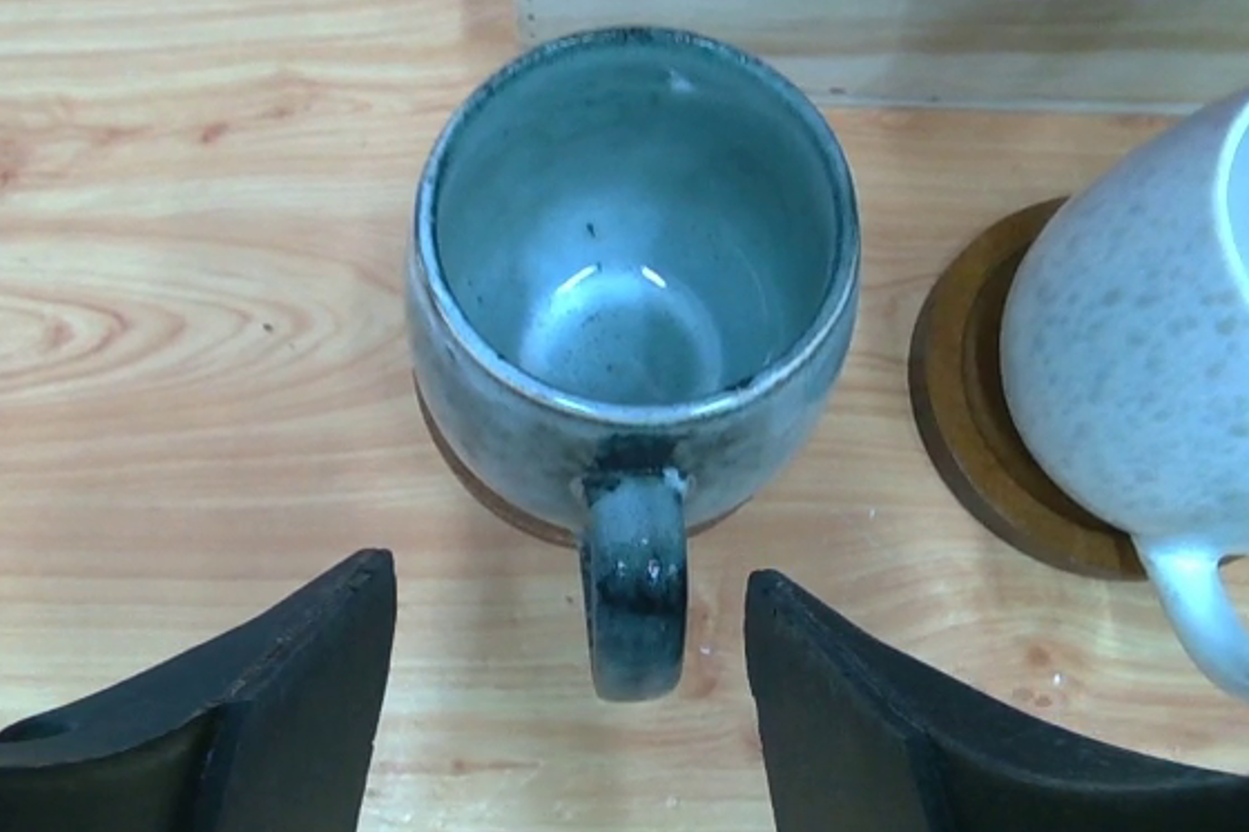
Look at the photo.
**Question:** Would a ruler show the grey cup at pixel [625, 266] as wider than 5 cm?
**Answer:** yep

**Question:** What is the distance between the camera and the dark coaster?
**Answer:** roughly 23.2 cm

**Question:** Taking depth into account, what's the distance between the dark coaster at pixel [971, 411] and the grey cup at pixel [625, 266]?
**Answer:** roughly 10.0 cm

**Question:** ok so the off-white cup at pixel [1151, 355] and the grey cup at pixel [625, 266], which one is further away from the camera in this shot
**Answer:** the grey cup

